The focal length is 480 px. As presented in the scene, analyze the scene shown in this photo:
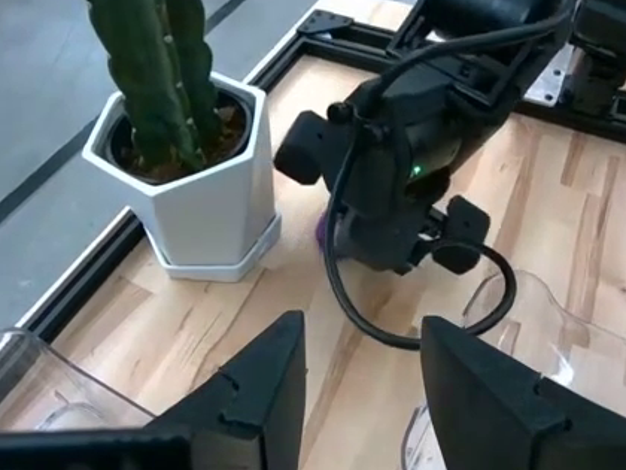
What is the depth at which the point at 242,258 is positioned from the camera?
0.432m

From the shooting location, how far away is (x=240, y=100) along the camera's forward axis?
368 mm

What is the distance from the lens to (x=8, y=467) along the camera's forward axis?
36mm

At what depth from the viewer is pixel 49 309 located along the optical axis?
42.6 centimetres

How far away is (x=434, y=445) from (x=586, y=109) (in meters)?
0.422

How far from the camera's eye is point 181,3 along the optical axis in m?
0.288

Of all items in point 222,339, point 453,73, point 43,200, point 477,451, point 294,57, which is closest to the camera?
point 477,451

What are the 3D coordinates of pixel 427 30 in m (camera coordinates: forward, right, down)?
(0.296, 0.070, -0.124)

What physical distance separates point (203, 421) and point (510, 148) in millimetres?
553

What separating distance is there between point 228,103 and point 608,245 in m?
0.380

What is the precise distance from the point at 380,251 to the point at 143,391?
22.3cm

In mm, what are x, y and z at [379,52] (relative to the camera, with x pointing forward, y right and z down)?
(635, 87, -237)

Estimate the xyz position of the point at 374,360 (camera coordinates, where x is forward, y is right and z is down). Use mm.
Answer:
(399, 52, 105)

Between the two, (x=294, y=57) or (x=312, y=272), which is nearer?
(x=312, y=272)

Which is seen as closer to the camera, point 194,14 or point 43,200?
point 194,14

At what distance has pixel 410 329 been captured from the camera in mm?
416

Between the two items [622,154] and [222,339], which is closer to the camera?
[222,339]

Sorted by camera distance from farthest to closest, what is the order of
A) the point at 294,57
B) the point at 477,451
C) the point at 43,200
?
the point at 43,200 > the point at 294,57 > the point at 477,451

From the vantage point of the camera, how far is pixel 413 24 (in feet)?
0.963

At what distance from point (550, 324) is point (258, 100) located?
1.016 ft

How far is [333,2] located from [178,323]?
0.538 meters

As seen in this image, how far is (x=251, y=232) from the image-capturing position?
41.3cm

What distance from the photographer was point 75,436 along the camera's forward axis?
3.6cm
